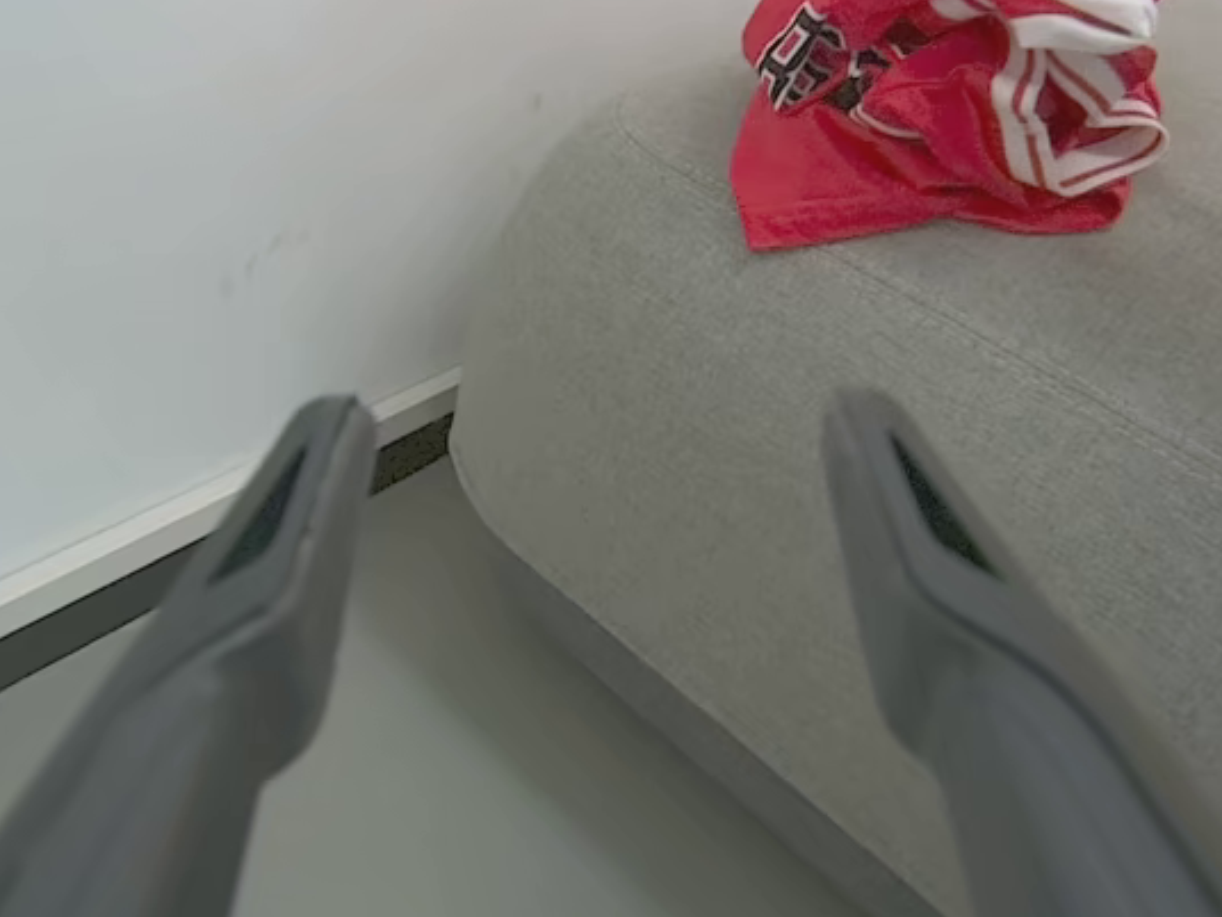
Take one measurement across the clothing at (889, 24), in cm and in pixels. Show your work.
Actual span: about 15.2 cm
Endpoints: (743, 32), (1157, 11)
Apparent span = sqrt((1157 - 743)^2 + (32 - 11)^2) = 415 px
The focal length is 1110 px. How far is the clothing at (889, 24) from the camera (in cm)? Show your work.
Depth = focal length * actual span / apparent span = 1110 * 15.2 / 415 = 40.7 cm
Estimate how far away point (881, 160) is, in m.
0.425
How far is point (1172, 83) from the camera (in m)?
0.534
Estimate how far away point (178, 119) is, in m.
0.487
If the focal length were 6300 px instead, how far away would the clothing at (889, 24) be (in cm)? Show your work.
Depth = focal length * actual span / apparent span = 6300 * 15.2 / 415 = 230.7 cm
